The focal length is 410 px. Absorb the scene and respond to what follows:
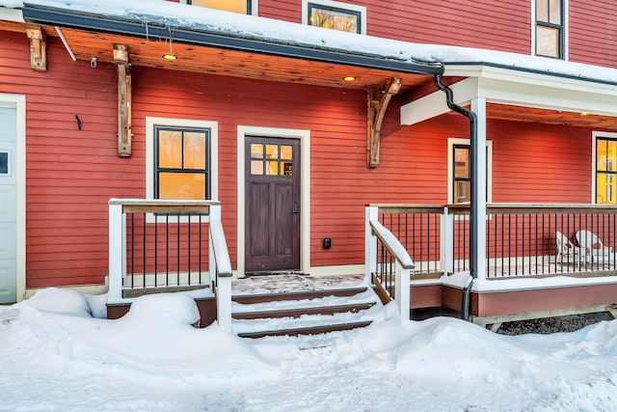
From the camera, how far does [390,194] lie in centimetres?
670

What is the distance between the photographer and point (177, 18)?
14.1ft

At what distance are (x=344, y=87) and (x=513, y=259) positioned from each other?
428 centimetres

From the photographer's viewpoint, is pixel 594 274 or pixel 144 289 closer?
pixel 144 289

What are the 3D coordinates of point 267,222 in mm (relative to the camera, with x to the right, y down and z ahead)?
(-603, 241, 6078)

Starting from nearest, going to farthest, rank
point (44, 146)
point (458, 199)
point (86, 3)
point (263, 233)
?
point (86, 3)
point (44, 146)
point (263, 233)
point (458, 199)

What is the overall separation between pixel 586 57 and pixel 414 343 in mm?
7769

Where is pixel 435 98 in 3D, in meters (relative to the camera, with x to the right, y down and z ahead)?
(1.77, -1.49, 5.76)

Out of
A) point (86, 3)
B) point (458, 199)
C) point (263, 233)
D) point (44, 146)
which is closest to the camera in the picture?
point (86, 3)

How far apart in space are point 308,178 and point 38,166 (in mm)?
3509

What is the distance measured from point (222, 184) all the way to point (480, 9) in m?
5.82

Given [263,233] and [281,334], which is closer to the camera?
[281,334]

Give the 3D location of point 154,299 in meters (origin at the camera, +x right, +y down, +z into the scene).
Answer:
(-1.52, 0.93, 4.10)

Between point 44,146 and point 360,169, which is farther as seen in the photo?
point 360,169

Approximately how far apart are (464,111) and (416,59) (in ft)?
2.85

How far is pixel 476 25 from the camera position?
7609 mm

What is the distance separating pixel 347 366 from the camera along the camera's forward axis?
3.84 meters

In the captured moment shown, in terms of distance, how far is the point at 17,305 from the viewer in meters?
4.78

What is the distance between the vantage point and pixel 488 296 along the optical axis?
4.89 meters

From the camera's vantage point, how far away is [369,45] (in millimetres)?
4984

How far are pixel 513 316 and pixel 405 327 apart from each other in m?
1.60

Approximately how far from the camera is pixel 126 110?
5.18m

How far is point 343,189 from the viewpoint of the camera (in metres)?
6.43
